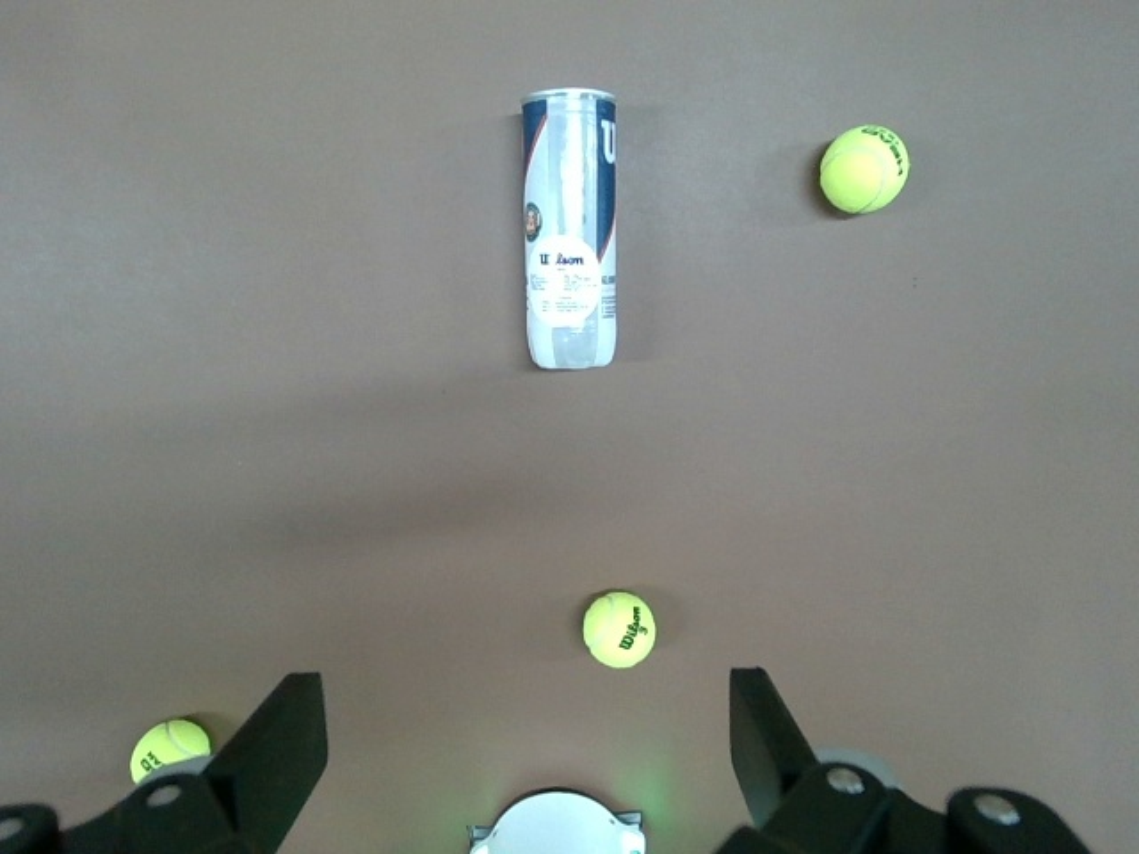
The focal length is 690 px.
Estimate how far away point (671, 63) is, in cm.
56.8
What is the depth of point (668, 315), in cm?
61.9
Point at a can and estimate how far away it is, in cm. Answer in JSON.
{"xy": [566, 123], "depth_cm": 50.7}
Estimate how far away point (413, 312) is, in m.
0.614
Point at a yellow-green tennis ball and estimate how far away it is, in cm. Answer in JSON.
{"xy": [864, 169], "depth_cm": 53.6}
